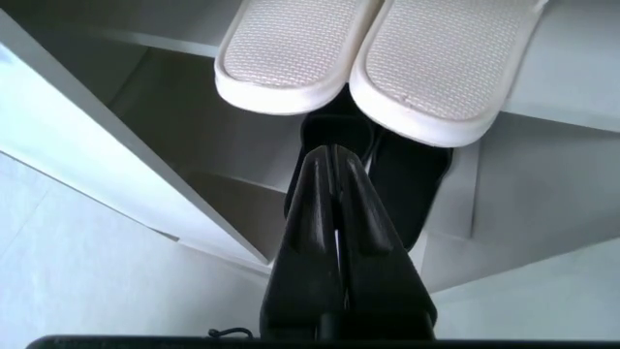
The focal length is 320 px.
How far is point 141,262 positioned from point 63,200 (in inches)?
13.08

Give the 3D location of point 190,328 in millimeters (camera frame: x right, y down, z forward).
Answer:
(-262, 351, 702)

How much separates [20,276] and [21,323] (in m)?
0.12

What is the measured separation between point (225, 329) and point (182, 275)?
0.16m

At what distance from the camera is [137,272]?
2.510 ft

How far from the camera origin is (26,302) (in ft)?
2.54

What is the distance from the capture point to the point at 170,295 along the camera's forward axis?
73.1 cm

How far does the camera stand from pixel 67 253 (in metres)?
0.81

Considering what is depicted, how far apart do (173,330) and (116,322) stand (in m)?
0.14

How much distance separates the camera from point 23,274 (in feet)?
2.63

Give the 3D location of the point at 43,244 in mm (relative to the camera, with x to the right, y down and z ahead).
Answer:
(-701, 197, 833)

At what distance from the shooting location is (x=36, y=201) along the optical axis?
898mm

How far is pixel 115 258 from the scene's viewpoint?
2.588 ft

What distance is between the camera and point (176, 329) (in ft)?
2.31
